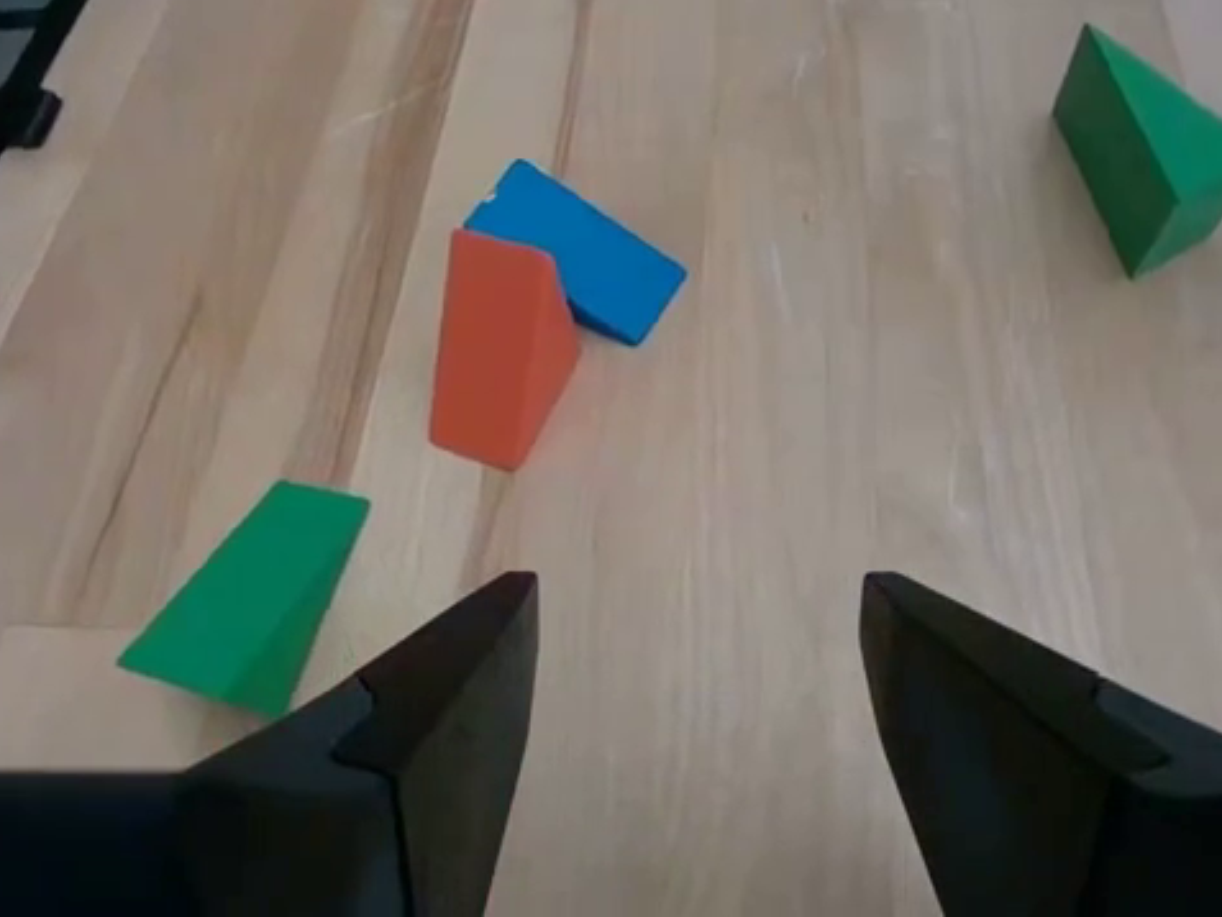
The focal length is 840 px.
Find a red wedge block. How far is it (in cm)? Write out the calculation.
Location: (505, 357)
Endpoints: (494, 465), (520, 246)
Size in the image = √((520 − 494)² + (465 − 246)²) = 221 px
Real size ≈ 5.7 cm
Depth = focal length × real size / size in the image = 840 × 5.7 / 221 = 21.7 cm
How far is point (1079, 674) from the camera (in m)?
0.075
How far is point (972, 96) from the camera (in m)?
0.253
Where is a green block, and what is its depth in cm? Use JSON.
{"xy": [1166, 160], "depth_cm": 19.8}
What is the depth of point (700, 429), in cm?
21.8
